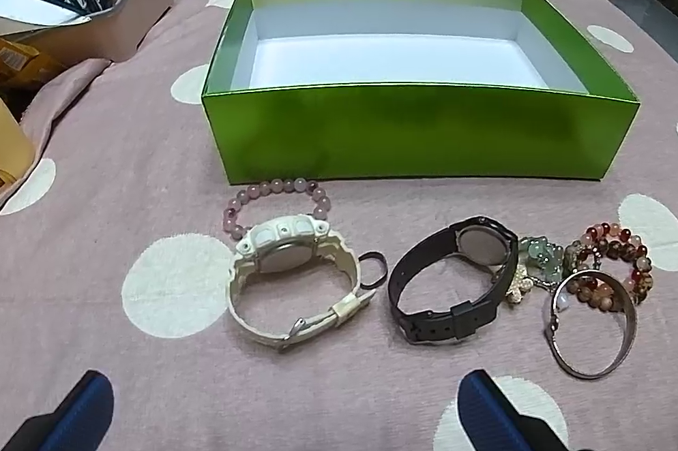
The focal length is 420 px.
(1) The black watch seen at (x=482, y=241) is how far from the camera in cm?
Solution: 20.2 centimetres
(2) How far does the black watch seen at (x=482, y=241) sit from the cream watch seen at (x=282, y=244) in cm?
Solution: 10.5 centimetres
(3) From this photo, how wide is the cream watch seen at (x=282, y=244) in cm?
Solution: 6.4 centimetres
